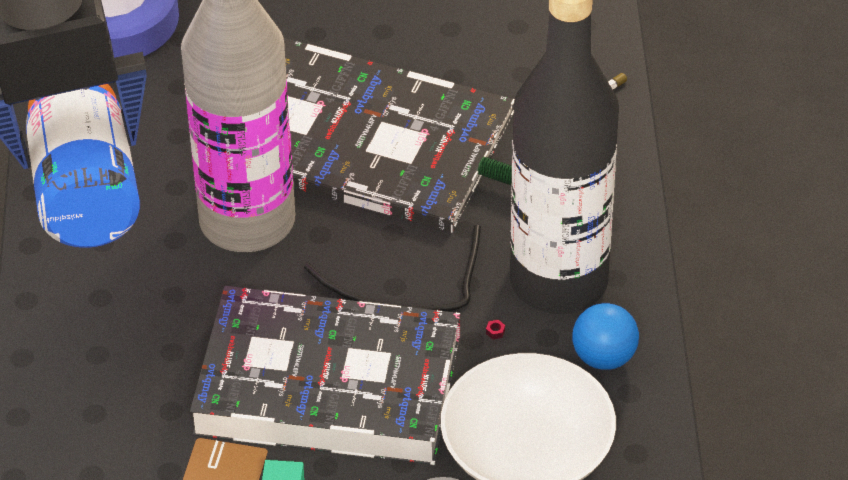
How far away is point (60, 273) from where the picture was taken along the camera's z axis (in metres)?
2.128

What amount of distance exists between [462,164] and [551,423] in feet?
0.857

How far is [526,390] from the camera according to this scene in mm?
2032

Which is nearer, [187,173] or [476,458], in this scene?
[476,458]

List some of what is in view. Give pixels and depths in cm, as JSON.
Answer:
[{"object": "book", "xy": [388, 135], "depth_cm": 220.5}, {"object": "jar", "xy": [82, 167], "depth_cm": 190.6}]

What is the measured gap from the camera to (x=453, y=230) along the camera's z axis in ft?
7.067

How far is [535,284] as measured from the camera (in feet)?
6.822

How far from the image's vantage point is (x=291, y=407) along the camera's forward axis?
6.568ft

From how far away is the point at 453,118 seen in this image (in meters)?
2.217

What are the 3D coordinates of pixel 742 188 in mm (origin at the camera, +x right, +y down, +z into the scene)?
(349, -56, 3015)

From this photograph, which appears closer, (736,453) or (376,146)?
(376,146)

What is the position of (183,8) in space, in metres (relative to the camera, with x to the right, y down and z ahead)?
(-0.203, -0.196, 2.326)

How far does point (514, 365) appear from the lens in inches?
79.87

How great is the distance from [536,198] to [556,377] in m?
0.134

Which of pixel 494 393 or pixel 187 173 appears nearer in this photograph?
pixel 494 393

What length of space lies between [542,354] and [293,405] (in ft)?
0.652

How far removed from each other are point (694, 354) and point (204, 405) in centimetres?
96.2

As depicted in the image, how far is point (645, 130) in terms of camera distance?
222.5cm
